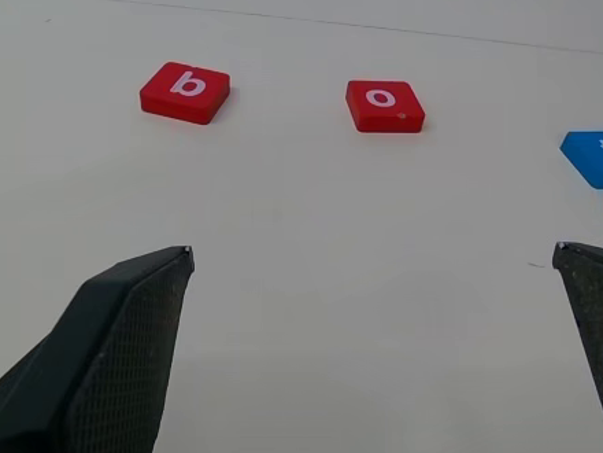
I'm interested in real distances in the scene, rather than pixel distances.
- distance from the spot at (320, 304) to the spot at (361, 398): 34 mm.
- depth to the spot at (121, 368): 70 mm.
- the spot at (121, 368) to the spot at (425, 290) straight line: 130 mm.
- deeper of the spot at (425, 290) and the spot at (361, 398): The spot at (425, 290).
- distance camera to the spot at (320, 304): 174 mm.
- distance camera to the spot at (469, 176): 235 mm.
